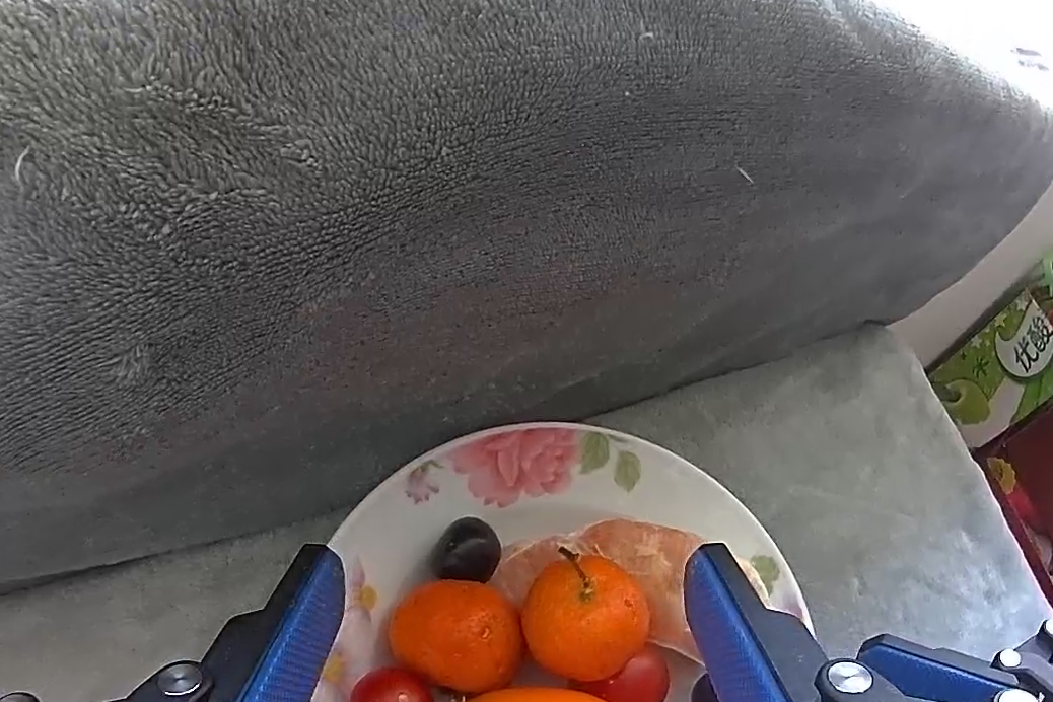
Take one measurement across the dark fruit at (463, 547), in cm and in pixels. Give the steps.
True size: about 2.0 cm
Opposite edges: (438, 545), (501, 552)
Apparent size = sqrt((501 - 438)^2 + (552 - 545)^2) = 63 px
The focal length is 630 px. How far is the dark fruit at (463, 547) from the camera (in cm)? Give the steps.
Depth = focal length * true size / apparent size = 630 * 2.0 / 63 = 20.0 cm
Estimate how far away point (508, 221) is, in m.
0.126
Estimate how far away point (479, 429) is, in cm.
22.2
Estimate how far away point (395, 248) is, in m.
0.115
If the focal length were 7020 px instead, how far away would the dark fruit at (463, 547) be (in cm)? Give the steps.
Depth = focal length * true size / apparent size = 7020 * 2.0 / 63 = 222.9 cm
